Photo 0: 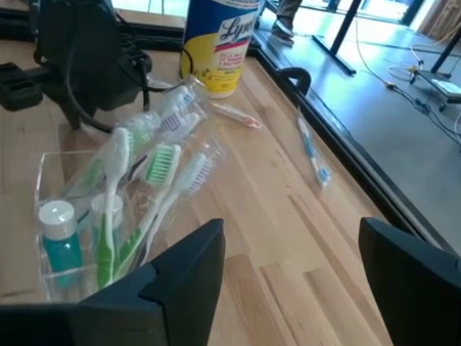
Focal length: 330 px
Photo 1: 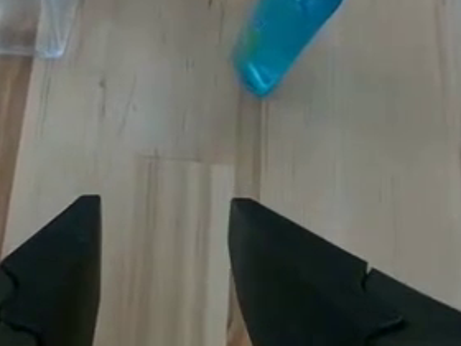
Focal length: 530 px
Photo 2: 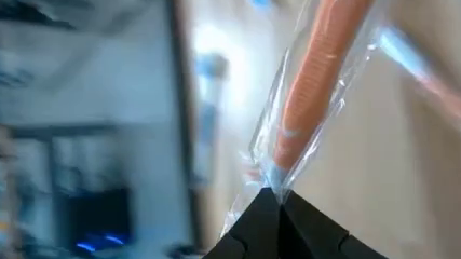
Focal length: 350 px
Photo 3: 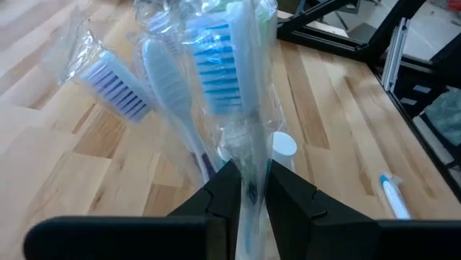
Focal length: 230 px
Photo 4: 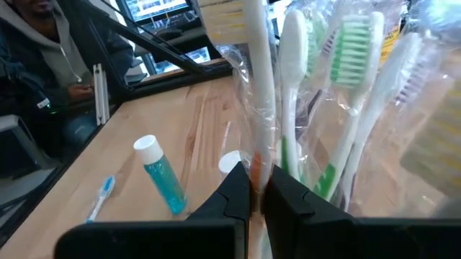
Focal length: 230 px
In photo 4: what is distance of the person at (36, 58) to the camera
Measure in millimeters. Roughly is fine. 996
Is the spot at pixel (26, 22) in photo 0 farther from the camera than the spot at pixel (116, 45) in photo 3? Yep
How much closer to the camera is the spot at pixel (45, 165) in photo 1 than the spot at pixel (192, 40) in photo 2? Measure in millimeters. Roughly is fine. 306
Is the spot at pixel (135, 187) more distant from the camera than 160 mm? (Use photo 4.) Yep
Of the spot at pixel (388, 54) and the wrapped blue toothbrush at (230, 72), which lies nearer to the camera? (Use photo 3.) wrapped blue toothbrush at (230, 72)
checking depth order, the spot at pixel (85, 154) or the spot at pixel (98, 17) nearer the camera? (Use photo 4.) spot at pixel (85, 154)
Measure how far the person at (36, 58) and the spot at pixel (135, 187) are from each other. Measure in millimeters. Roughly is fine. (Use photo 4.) 1075
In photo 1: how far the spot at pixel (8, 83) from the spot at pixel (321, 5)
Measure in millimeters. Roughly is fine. 126
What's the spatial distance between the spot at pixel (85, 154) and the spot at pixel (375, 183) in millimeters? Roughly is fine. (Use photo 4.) 449
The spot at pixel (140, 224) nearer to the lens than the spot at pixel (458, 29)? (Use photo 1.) Yep
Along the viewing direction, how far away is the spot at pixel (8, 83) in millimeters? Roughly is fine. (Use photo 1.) 209
